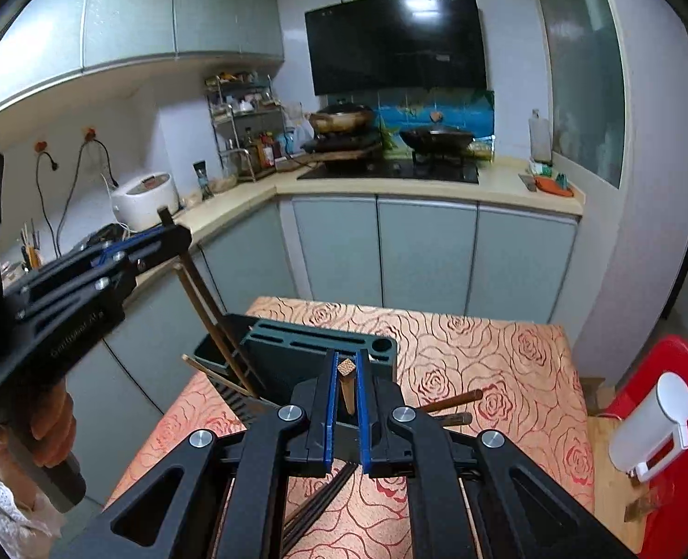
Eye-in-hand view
Is the spot at pixel (x=391, y=91) nearer to the camera than the spot at pixel (x=528, y=398), or the other way round?
Options: the spot at pixel (x=391, y=91) | the spot at pixel (x=528, y=398)
Answer: the spot at pixel (x=528, y=398)
Compare the spot at pixel (x=337, y=389) with the spot at pixel (x=220, y=199): which one is closer to the camera?
Options: the spot at pixel (x=337, y=389) | the spot at pixel (x=220, y=199)
Answer: the spot at pixel (x=337, y=389)
Find the distance between the spot at pixel (x=184, y=310) and the camera.
Options: 169.2 centimeters | 358.7 centimeters | 79.9 centimeters | 760.1 centimeters
Answer: 79.9 centimeters
How much distance separates the camera from the spot at pixel (x=151, y=186)?
Options: 87.7 centimeters | 190.9 centimeters
Answer: 87.7 centimeters
How far away does the spot at pixel (x=308, y=56) sit from the point where this was shot?
Options: 31.2 centimeters | 61.6 centimeters | 121.7 centimeters
Answer: 121.7 centimeters
